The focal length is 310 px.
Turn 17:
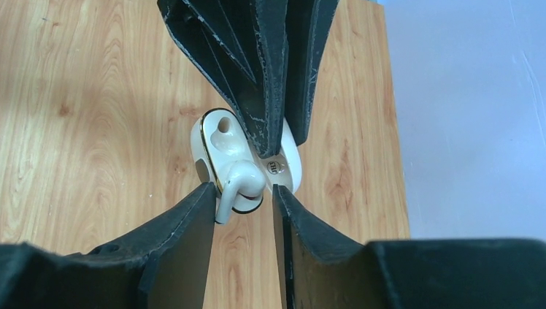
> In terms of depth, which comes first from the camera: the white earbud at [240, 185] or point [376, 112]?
the white earbud at [240, 185]
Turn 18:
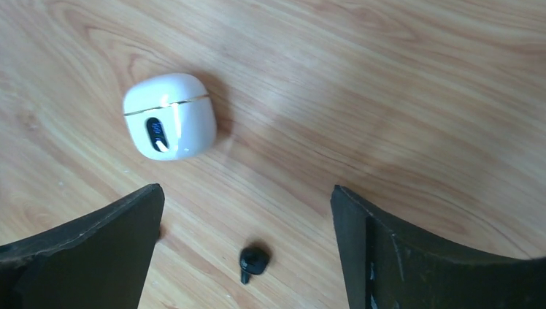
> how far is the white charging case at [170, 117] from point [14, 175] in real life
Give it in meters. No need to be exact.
~0.25 meters
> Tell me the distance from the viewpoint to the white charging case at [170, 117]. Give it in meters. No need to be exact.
~0.15 meters
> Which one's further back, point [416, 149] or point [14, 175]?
point [14, 175]
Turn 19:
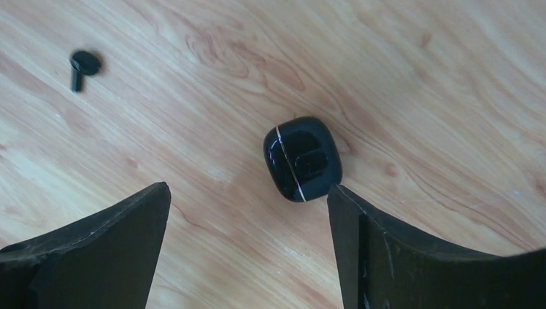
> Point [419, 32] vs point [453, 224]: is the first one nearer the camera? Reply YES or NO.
YES
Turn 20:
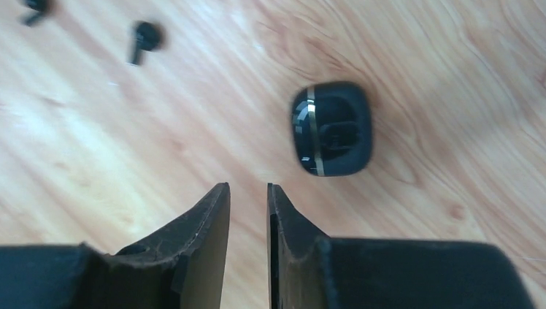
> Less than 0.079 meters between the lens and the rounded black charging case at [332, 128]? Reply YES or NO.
NO
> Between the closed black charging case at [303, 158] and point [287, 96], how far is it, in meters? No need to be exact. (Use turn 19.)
~0.04 meters
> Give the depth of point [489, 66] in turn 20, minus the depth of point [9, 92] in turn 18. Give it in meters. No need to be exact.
-0.09 meters
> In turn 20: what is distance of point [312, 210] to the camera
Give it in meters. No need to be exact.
~0.21 meters
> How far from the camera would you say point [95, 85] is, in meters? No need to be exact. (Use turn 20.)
~0.22 meters
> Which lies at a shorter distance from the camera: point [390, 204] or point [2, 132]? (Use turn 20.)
point [390, 204]
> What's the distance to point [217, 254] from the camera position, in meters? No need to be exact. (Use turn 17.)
~0.45 meters
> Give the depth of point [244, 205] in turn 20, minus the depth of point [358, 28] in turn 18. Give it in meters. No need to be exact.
0.10 meters
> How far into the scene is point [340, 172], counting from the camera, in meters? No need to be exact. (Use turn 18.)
~0.15 meters
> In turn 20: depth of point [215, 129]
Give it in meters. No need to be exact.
~0.21 meters
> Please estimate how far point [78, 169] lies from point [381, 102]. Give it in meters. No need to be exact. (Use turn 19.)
~0.22 meters
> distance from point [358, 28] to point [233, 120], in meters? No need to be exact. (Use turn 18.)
~0.07 meters
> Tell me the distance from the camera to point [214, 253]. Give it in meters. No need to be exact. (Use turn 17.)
~0.44 meters
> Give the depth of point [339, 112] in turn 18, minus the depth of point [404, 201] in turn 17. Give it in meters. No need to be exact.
-0.47 meters
